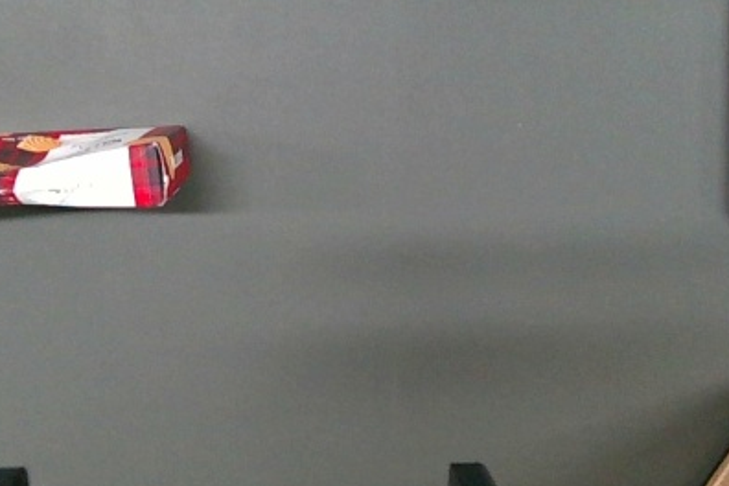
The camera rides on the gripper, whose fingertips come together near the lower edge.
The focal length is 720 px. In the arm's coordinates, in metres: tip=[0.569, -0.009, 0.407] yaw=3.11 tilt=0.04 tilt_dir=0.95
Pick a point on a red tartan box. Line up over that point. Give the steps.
Red tartan box: pixel (80, 168)
Where the gripper would land: (280, 207)
Gap right in the picture ≈ -0.122 m
Gap up in the picture ≈ 0.042 m
Picture right, in the arm's axes = (cos(yaw), sin(yaw)) = (cos(3.11), sin(3.11)) = (-1.000, 0.032)
Picture up, in the arm's axes = (-sin(yaw), cos(yaw)) = (-0.032, -1.000)
Move = gap right · picture right + gap up · picture up = -0.122 · (-1.000, 0.032) + 0.042 · (-0.032, -1.000) = (0.121, -0.046) m
Goal = tip + move = (0.569, -0.009) + (0.121, -0.046) = (0.690, -0.055) m
Length of the move = √(0.121² + (-0.046)²) = 0.129 m
Lined up already (within 0.02 m)? 0.129 ≥ 0.02, so no
